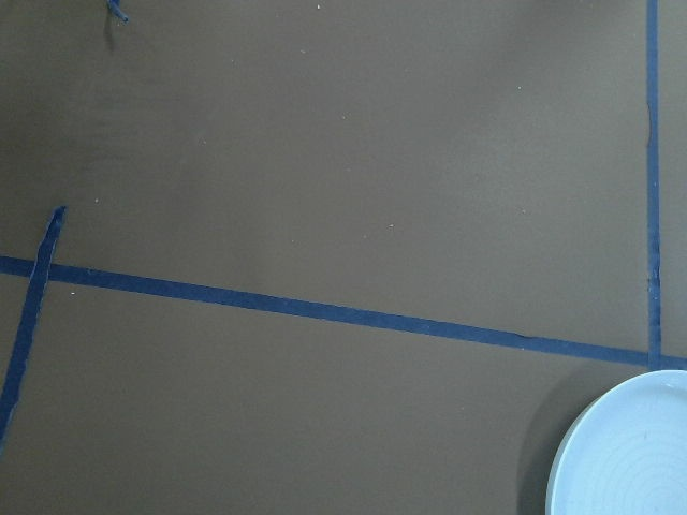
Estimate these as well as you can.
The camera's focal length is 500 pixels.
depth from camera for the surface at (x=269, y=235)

0.319 m

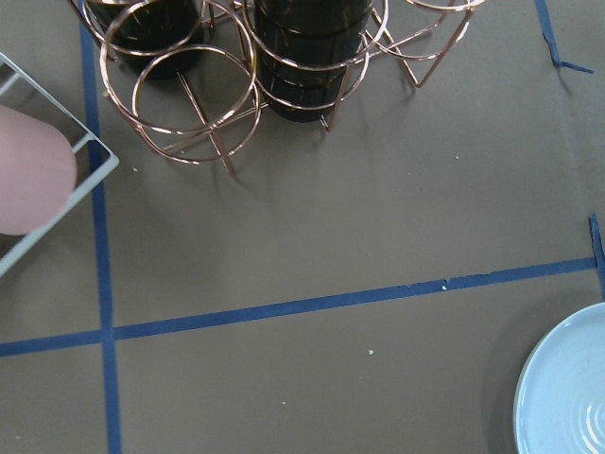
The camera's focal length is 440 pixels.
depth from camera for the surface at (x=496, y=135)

0.380 m

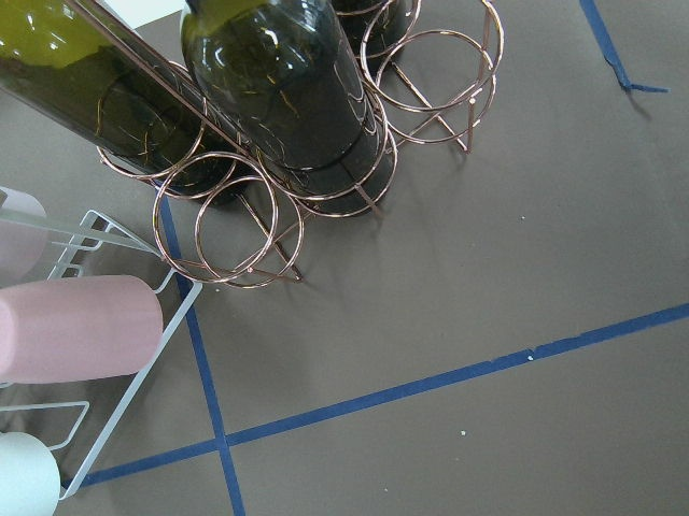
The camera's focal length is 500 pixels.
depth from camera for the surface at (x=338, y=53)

0.241 m

